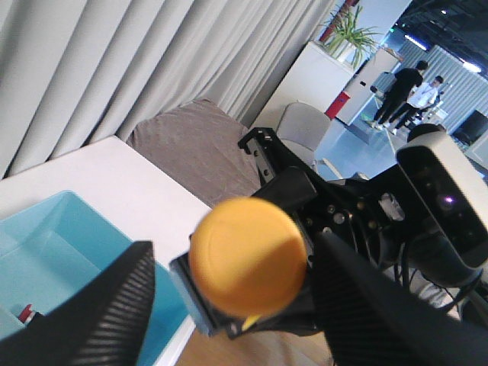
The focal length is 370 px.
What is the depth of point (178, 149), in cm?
123.5
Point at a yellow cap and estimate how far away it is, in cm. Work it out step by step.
Pixel: (248, 255)
Edge pixels: (205, 216), (291, 302)
Span in the image = sqrt((291 - 205)^2 + (302 - 216)^2) = 122 px
Physical span: about 3.7 cm
Depth = focal length * physical span / span in the image = 370 * 3.7 / 122 = 11.2 cm
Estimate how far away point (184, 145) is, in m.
1.278
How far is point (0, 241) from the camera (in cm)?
58.5
